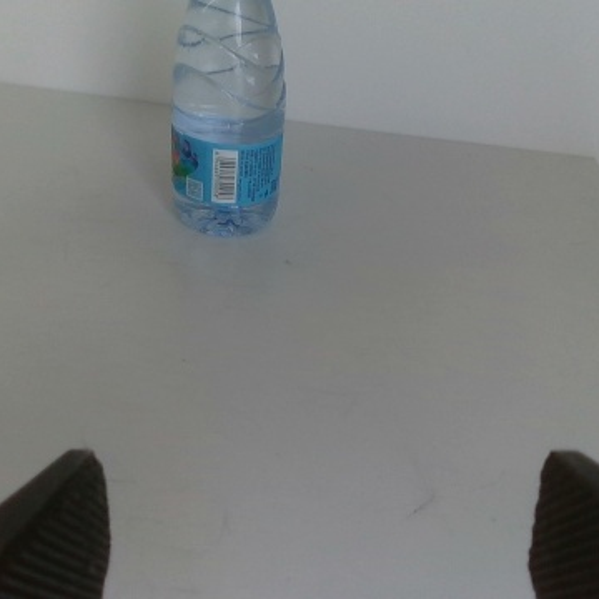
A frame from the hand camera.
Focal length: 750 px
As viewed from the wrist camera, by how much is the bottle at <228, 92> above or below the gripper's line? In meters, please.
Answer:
0.039 m up
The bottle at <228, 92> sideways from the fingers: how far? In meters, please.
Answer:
0.037 m to the left
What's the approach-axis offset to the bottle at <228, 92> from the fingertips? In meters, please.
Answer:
roughly 0.310 m
